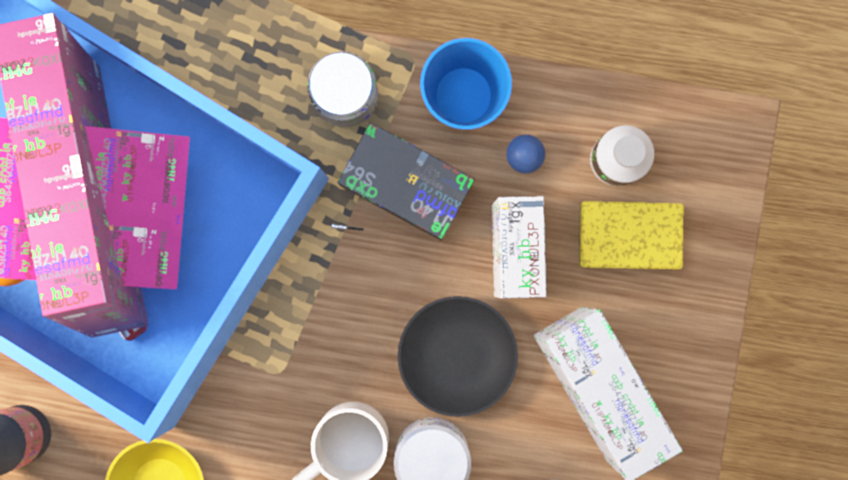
Is the jar more than 0.1 m wide, edge to edge? Return JSON.

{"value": false}

More than 0.033 m wide: is that true of the sponge at (631, 235)? Return JSON.

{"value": true}

What is the longest measurement of the sponge at (631, 235), in m? Return JSON.

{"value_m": 0.10}

